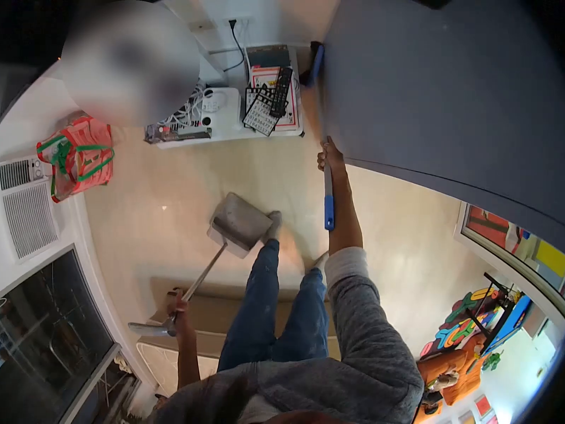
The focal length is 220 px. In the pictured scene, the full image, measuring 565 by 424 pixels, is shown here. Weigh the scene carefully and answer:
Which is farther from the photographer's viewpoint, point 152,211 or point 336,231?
point 152,211

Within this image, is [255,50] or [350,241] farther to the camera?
[255,50]

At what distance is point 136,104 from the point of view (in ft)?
2.600

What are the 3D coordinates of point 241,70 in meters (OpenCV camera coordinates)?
(-0.153, -0.582, 0.744)

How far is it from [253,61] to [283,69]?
0.448 feet

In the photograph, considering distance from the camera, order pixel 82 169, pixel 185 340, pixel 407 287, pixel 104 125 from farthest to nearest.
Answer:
pixel 407 287, pixel 104 125, pixel 82 169, pixel 185 340

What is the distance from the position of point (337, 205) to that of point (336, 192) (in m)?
0.034

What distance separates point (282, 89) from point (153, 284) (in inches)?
52.68

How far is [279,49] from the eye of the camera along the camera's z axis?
27.55 inches

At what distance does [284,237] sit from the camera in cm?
107.8

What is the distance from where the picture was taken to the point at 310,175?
99.0 centimetres

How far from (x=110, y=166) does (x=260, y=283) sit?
100.3 cm

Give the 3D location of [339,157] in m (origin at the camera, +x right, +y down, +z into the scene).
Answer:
(0.149, -0.138, 0.531)

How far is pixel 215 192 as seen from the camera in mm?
1025

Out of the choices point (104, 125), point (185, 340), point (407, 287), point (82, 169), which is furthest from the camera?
point (407, 287)

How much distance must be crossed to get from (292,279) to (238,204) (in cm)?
48.0

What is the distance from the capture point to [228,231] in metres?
0.946

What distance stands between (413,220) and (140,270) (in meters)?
1.653

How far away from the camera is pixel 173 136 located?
2.569 ft

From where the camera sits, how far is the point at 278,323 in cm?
63.4

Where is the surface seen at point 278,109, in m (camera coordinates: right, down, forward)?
(-0.006, -0.377, 0.736)

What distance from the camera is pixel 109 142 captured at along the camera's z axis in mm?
842

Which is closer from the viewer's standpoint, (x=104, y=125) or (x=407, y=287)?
(x=104, y=125)
